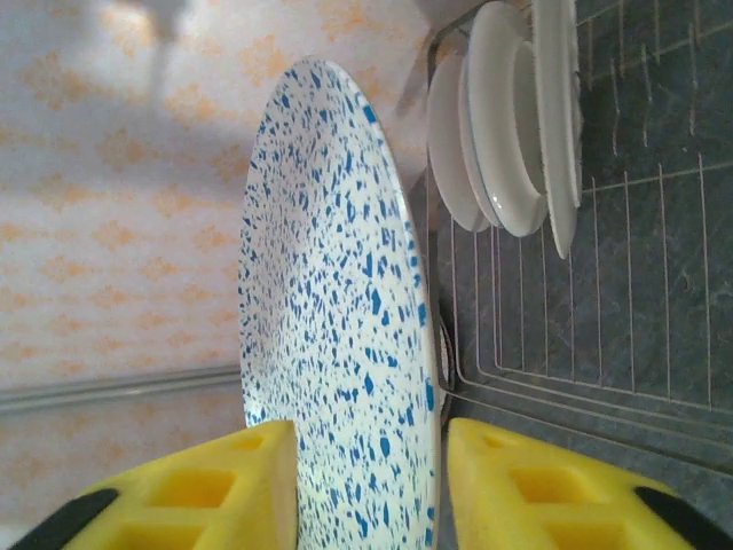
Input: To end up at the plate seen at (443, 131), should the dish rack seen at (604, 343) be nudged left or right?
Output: Left.
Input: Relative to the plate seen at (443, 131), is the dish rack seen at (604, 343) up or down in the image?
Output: Down.
